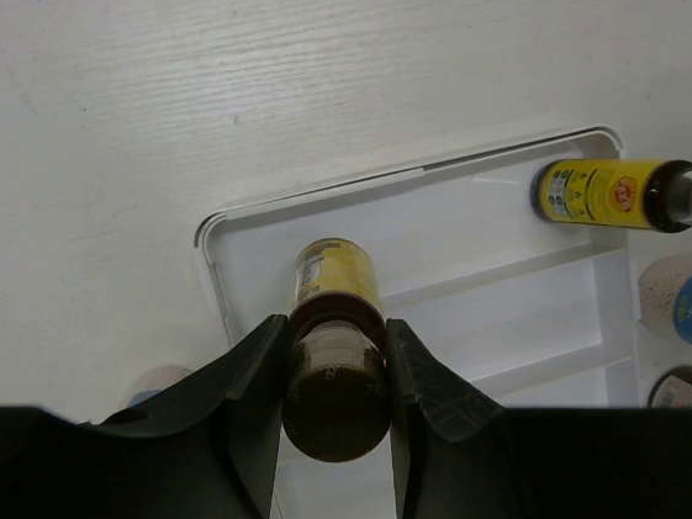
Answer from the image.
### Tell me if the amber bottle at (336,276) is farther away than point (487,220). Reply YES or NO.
NO

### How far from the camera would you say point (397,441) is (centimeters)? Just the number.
11.1

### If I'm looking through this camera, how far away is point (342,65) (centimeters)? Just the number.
31.1

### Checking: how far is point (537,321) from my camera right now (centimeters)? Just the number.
35.2

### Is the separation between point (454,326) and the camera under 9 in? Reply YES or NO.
NO

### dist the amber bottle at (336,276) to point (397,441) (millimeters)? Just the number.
83

